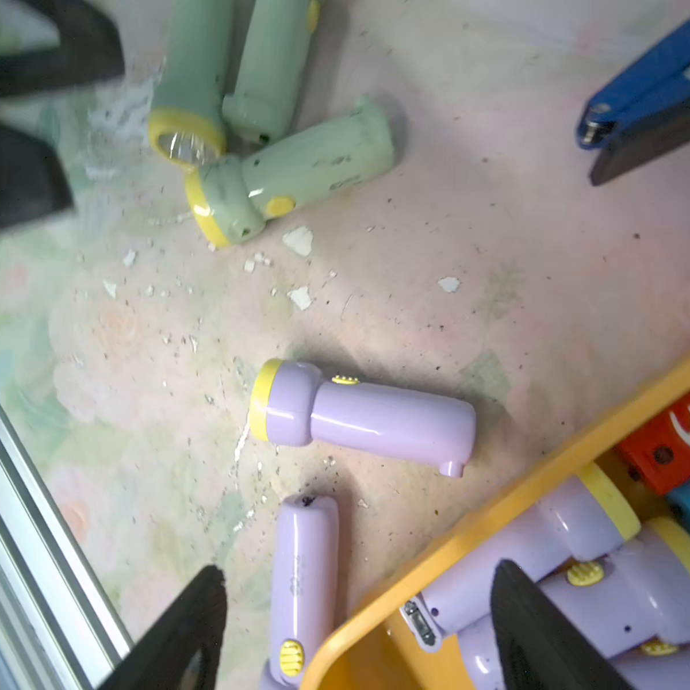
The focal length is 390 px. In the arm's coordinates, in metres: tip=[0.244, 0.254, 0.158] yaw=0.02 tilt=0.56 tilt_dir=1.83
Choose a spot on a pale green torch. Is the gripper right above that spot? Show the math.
Pale green torch: at (240, 192)
Spot straight below the gripper: (384, 465)
Offset right in the image ≈ -0.080 m
Offset up in the image ≈ 0.149 m
Image right, in the arm's axes = (cos(yaw), sin(yaw)) = (cos(0.02), sin(0.02)) = (1.000, 0.020)
Image up, in the arm's axes = (-sin(yaw), cos(yaw)) = (-0.020, 1.000)
Move = offset right · image right + offset up · image up = -0.080 · (1.000, 0.020) + 0.149 · (-0.020, 1.000) = (-0.083, 0.147) m
New position = tip + move = (0.244, 0.254) + (-0.083, 0.147) = (0.161, 0.401) m
Distance to move = √((-0.083)² + 0.147²) = 0.169 m
Lined up (within 0.02 m)? 0.169 ≥ 0.02, so no
